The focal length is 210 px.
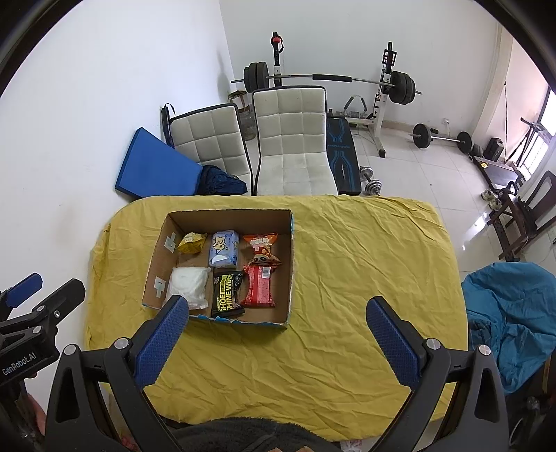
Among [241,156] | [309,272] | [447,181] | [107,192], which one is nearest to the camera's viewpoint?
[309,272]

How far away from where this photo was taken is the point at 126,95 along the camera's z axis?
0.594m

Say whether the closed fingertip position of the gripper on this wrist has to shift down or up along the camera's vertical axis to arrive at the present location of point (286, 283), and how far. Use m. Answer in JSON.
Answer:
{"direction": "down", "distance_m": 0.077}

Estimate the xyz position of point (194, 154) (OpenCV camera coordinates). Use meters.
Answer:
(-0.440, -0.446, 1.052)

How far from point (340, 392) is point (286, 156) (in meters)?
1.183

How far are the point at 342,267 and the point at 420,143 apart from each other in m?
2.207

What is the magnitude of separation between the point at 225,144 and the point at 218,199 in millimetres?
517

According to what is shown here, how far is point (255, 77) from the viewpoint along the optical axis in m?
1.379

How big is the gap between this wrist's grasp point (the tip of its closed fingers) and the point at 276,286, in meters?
0.389

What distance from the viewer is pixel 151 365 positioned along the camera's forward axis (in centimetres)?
6.8

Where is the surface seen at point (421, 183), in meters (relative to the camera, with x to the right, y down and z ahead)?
(1.340, -0.486, 1.592)

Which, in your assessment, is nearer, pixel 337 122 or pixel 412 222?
pixel 412 222

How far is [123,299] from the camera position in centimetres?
51.4

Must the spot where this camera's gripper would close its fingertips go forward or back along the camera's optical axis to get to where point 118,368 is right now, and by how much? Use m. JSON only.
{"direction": "back", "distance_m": 0.079}

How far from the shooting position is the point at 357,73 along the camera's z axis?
5.011 ft

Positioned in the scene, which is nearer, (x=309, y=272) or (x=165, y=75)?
(x=309, y=272)

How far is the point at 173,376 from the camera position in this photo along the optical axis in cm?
40.8

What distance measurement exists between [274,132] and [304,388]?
1183 mm

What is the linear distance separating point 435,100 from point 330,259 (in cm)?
251.5

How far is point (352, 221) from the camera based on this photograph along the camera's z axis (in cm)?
58.4

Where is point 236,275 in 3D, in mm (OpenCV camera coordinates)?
(-96, 96, 520)

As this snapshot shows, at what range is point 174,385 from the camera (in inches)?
15.57

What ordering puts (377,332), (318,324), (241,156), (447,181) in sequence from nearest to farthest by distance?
(377,332) < (318,324) < (241,156) < (447,181)

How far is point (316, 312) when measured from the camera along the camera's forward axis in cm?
47.7

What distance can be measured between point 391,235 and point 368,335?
287 millimetres

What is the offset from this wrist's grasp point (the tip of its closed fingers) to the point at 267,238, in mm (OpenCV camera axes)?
(-21, -32, 383)

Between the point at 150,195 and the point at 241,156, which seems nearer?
the point at 150,195
